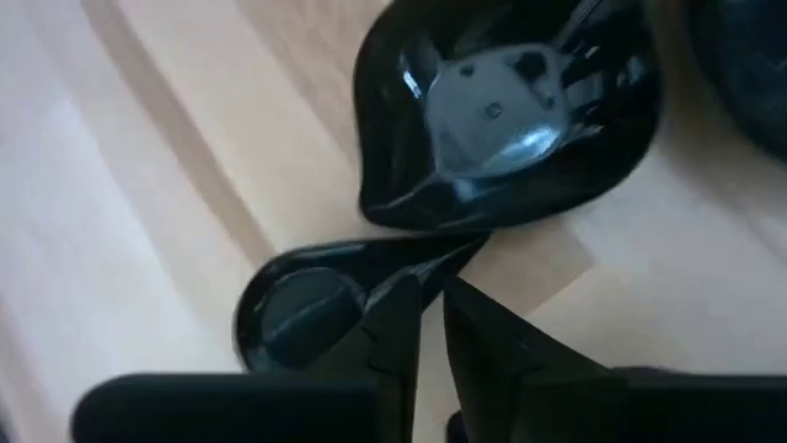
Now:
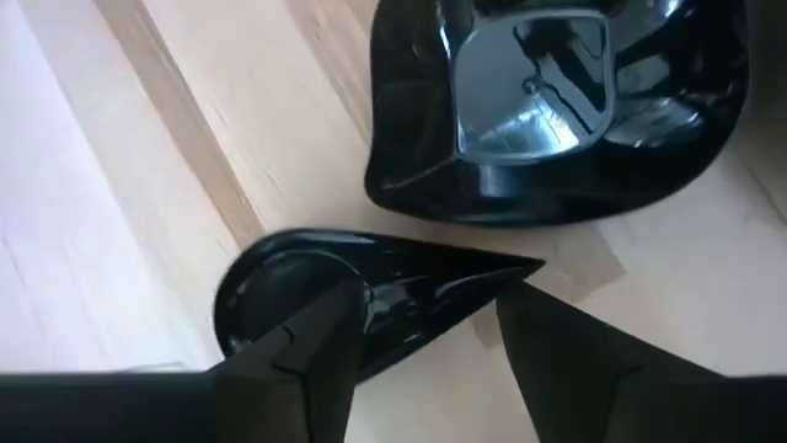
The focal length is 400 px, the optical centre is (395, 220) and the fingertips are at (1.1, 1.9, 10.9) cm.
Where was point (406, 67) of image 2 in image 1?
[381, 108]
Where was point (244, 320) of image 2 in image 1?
[263, 334]
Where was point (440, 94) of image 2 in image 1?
[413, 127]
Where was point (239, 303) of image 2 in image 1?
[257, 321]
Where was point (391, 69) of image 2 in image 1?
[370, 111]
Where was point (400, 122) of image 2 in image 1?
[383, 154]
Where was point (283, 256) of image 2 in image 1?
[288, 278]
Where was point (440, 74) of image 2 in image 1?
[411, 111]
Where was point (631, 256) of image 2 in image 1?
[600, 245]
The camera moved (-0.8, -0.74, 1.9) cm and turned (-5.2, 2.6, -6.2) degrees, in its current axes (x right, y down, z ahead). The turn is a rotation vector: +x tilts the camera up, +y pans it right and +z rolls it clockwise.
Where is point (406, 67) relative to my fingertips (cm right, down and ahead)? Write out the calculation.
Match in image 1: (381, 108)
Lens distortion: small
With the camera's turn undone = (381, 108) rotated by (5.2, -2.6, 6.2) degrees = (377, 66)
Disparity in x = 377 - 406 = -29 px
Pixels from centre = 377 - 395 = -18 px
Depth = (focal length * move right - pixels from centre * move ahead) / disparity = (400 * (-0.8) - (-18) * 1.9) / (-29) = (-320 - (-34.2)) / (-29) = -285.8 / (-29) = 9.9 cm
Right of the camera = (x - centre x) * depth / focal length = (406 - 395) * 9.9 / 400 = 0.3 cm
Down from the camera = (y - centre y) * depth / focal length = (67 - 220) * 9.9 / 400 = -3.8 cm
Offset = (right, down, depth) - fingertips = (0.3, -3.8, 9.9) - (1.1, 1.9, 10.9) = (-0.8, -5.7, -1.0) cm
Between the fingers? no
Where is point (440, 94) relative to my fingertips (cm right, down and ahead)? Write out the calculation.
Match in image 1: (413, 127)
Lens distortion: small
With the camera's turn undone = (413, 127) rotated by (5.2, -2.6, 6.2) degrees = (407, 90)
Disparity in x = 407 - 440 = -33 px
Pixels from centre = 407 - 395 = 12 px
Depth = (focal length * move right - pixels from centre * move ahead) / disparity = (400 * (-0.8) - 12 * 1.9) / (-33) = (-320 - 22.8) / (-33) = -342.8 / (-33) = 10.4 cm
Right of the camera = (x - centre x) * depth / focal length = (440 - 395) * 10.4 / 400 = 1.2 cm
Down from the camera = (y - centre y) * depth / focal length = (94 - 220) * 10.4 / 400 = -3.3 cm
Offset = (right, down, depth) - fingertips = (1.2, -3.3, 10.4) - (1.1, 1.9, 10.9) = (0.1, -5.2, -0.5) cm
Between the fingers? no
